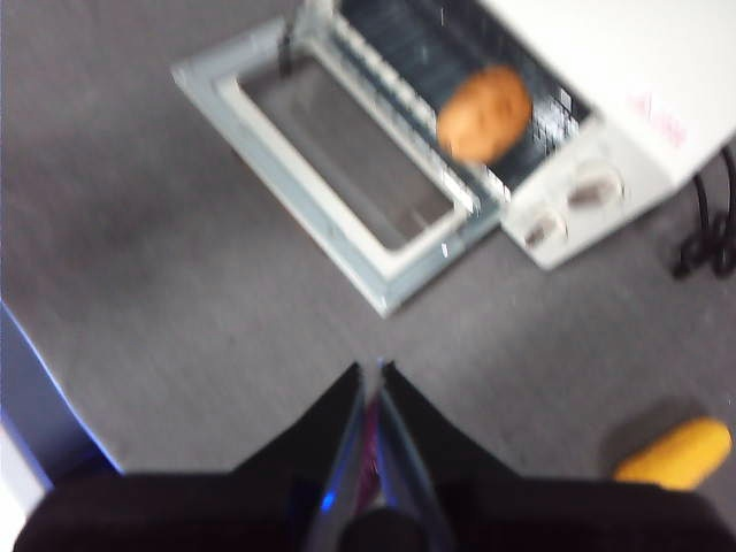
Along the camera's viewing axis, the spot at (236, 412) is 0.424 m out.
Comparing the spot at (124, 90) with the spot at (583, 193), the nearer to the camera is the spot at (583, 193).
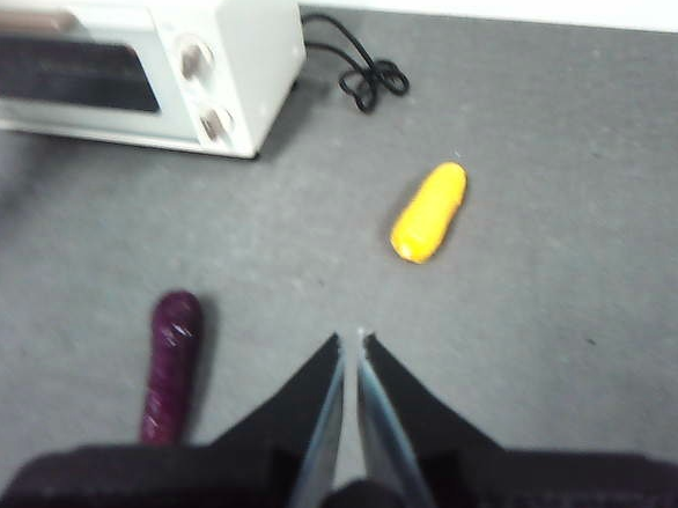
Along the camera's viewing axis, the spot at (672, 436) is 0.398 m out.
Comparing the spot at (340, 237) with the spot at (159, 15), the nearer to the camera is the spot at (159, 15).
